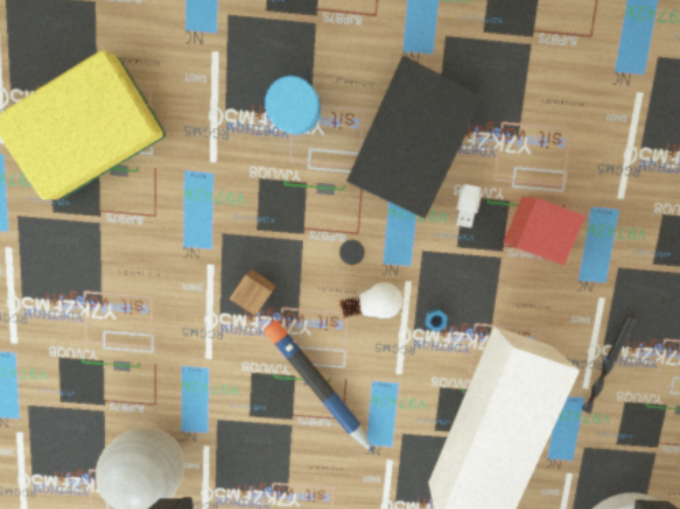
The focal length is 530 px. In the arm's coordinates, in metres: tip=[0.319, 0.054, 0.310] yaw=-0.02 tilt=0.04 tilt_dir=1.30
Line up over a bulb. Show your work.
Bulb: pixel (373, 302)
Spot straight below the gripper: (380, 273)
Error right in the image: about -0.007 m
Error up in the image: about -0.019 m
Image right, in the arm's axes = (cos(yaw), sin(yaw)) = (cos(-0.02), sin(-0.02)) = (1.000, -0.020)
Image up, in the arm's axes = (-sin(yaw), cos(yaw)) = (0.020, 1.000)
Move = error right * image right + error up * image up = -0.007 * (1.000, -0.020) + (-0.019) * (0.020, 1.000) = (-0.007, -0.019) m
Target = tip + move = (0.319, 0.054) + (-0.007, -0.019) = (0.312, 0.035) m
Distance to move = sqrt((-0.007)^2 + (-0.019)^2) = 0.02025 m
Lined up before the move (within 0.02 m)? 0.02025 >= 0.02, so no
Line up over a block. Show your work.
Block: pixel (253, 292)
Spot straight below the gripper: (380, 273)
Error right in the image: about -0.100 m
Error up in the image: about -0.012 m
Image right, in the arm's axes = (cos(yaw), sin(yaw)) = (cos(-0.02), sin(-0.02)) = (1.000, -0.020)
Image up, in the arm's axes = (-sin(yaw), cos(yaw)) = (0.020, 1.000)
Move = error right * image right + error up * image up = -0.100 * (1.000, -0.020) + (-0.012) * (0.020, 1.000) = (-0.100, -0.010) m
Target = tip + move = (0.319, 0.054) + (-0.100, -0.010) = (0.219, 0.044) m
Distance to move = sqrt((-0.100)^2 + (-0.010)^2) = 0.100 m
Lined up before the move (within 0.02 m)? 0.100 >= 0.02, so no
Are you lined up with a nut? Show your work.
Nut: pixel (440, 325)
Spot straight below the gripper: (380, 273)
Error right in the image: about 0.050 m
Error up in the image: about -0.043 m
Image right, in the arm's axes = (cos(yaw), sin(yaw)) = (cos(-0.02), sin(-0.02)) = (1.000, -0.020)
Image up, in the arm's axes = (-sin(yaw), cos(yaw)) = (0.020, 1.000)
Move = error right * image right + error up * image up = 0.050 * (1.000, -0.020) + (-0.043) * (0.020, 1.000) = (0.049, -0.044) m
Target = tip + move = (0.319, 0.054) + (0.049, -0.044) = (0.368, 0.010) m
Distance to move = sqrt(0.049^2 + (-0.044)^2) = 0.066 m
Lined up (within 0.02 m)? 0.066 >= 0.02, so no
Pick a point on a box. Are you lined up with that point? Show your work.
Box: pixel (414, 137)
Spot straight below the gripper: (380, 273)
Error right in the image: about 0.023 m
Error up in the image: about 0.105 m
Image right, in the arm's axes = (cos(yaw), sin(yaw)) = (cos(-0.02), sin(-0.02)) = (1.000, -0.020)
Image up, in the arm's axes = (-sin(yaw), cos(yaw)) = (0.020, 1.000)
Move = error right * image right + error up * image up = 0.023 * (1.000, -0.020) + 0.105 * (0.020, 1.000) = (0.025, 0.105) m
Target = tip + move = (0.319, 0.054) + (0.025, 0.105) = (0.344, 0.159) m
Distance to move = sqrt(0.025^2 + 0.105^2) = 0.108 m
Lined up (within 0.02 m)? 0.108 >= 0.02, so no
